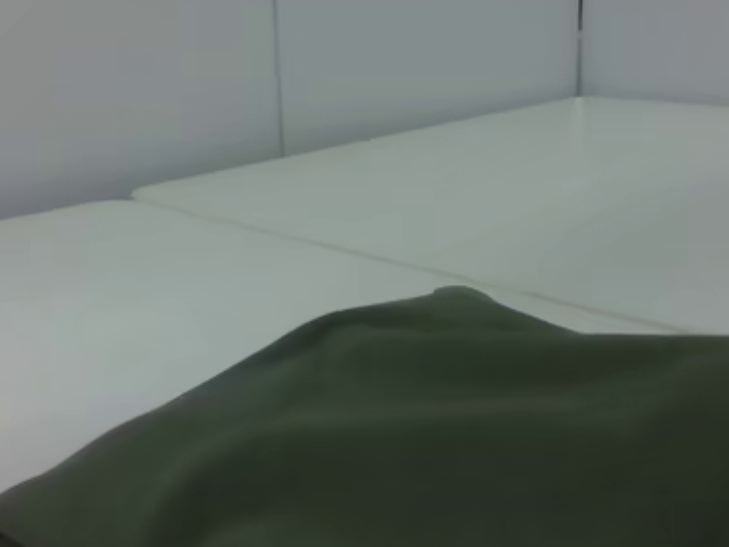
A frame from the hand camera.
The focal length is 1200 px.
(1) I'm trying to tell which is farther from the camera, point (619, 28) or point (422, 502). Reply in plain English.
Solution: The more distant is point (619, 28).
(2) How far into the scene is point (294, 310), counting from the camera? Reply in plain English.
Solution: Looks like 62.5 centimeters.
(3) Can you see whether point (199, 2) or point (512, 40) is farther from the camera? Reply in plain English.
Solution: Point (512, 40) is farther.
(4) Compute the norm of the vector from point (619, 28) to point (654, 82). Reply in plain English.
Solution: About 6.8 centimeters, straight-line.
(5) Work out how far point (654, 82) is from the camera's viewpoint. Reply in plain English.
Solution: It's 122.8 centimeters away.
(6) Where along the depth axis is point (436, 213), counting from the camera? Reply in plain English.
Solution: Its depth is about 83.0 centimeters.
